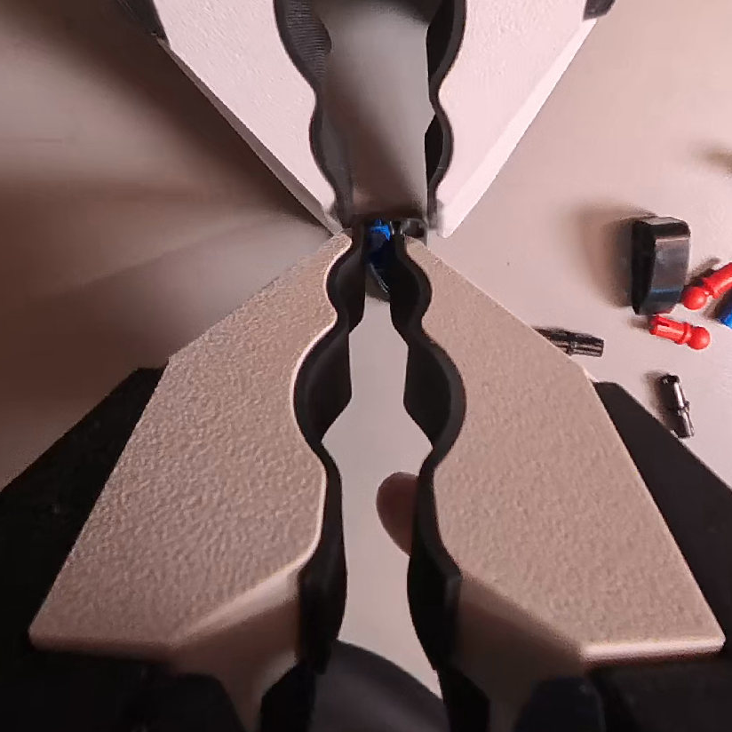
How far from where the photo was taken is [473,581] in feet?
0.233

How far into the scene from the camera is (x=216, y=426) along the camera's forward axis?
0.089 meters

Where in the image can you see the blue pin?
[377,235]

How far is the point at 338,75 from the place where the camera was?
157 mm

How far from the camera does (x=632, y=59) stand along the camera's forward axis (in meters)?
0.155
